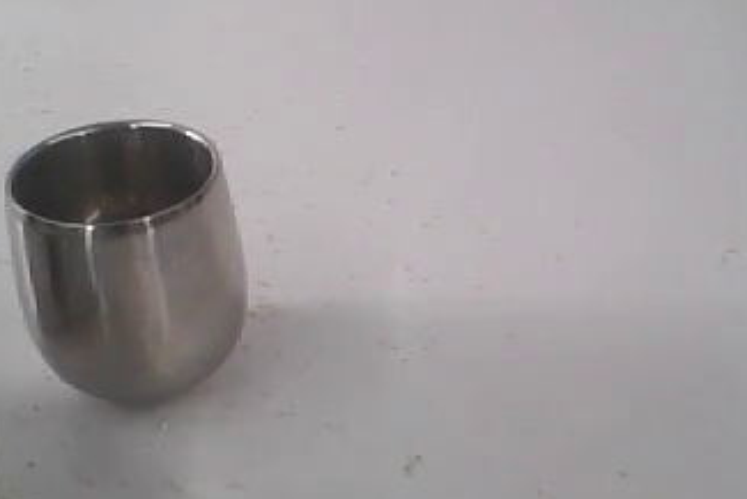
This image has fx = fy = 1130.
| the small steel cup breadth | 0.073 m |
| depth to the small steel cup | 0.351 m |
